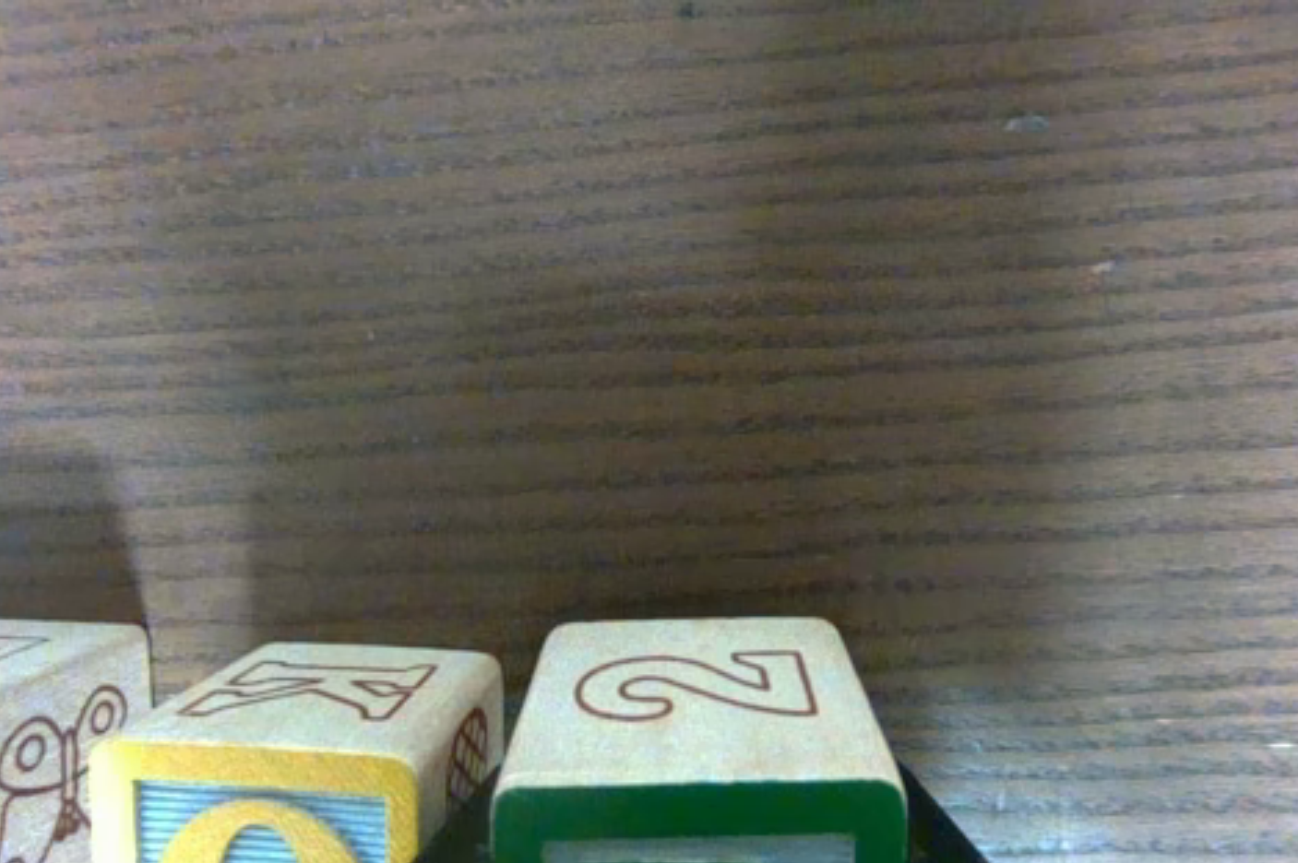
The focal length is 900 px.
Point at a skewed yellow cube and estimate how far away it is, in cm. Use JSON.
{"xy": [280, 784], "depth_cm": 7.8}
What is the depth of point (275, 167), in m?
0.100
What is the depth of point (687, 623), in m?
0.098
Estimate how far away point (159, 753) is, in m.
0.077
